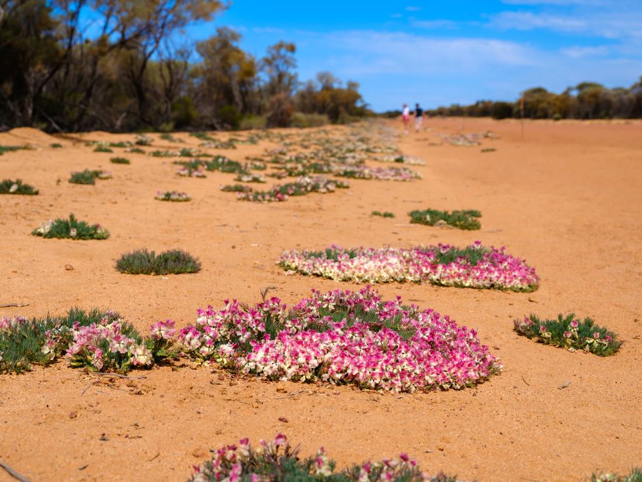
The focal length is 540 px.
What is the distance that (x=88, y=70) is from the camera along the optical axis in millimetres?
33781

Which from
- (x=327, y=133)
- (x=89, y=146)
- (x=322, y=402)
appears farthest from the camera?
(x=327, y=133)

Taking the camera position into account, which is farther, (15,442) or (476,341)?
(476,341)

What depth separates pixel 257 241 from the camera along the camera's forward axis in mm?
9141

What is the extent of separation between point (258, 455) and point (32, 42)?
29275mm

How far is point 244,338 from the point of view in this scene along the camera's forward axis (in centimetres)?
455

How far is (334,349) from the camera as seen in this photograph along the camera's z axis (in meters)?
4.47

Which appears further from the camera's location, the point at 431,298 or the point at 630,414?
the point at 431,298

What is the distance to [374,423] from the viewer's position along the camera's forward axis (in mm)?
3793

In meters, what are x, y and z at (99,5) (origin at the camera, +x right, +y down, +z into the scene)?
(-11.53, -12.22, 28.33)

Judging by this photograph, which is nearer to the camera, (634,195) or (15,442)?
(15,442)

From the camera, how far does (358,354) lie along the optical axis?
14.7 feet

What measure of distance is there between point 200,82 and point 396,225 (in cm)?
4323

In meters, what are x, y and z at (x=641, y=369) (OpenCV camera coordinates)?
(3.03, 1.22, 5.15)

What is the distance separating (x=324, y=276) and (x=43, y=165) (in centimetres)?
1212

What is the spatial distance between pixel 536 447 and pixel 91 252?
629cm

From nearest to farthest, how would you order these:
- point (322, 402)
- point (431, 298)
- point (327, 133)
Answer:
point (322, 402), point (431, 298), point (327, 133)

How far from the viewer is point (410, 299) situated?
6707 millimetres

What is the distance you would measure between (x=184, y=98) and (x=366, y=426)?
41.5 metres

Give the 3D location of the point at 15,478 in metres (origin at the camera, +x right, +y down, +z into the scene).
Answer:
(-1.62, 1.26, 2.89)

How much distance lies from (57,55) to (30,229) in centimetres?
2417

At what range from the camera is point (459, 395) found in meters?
4.40

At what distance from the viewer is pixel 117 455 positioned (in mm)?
3193
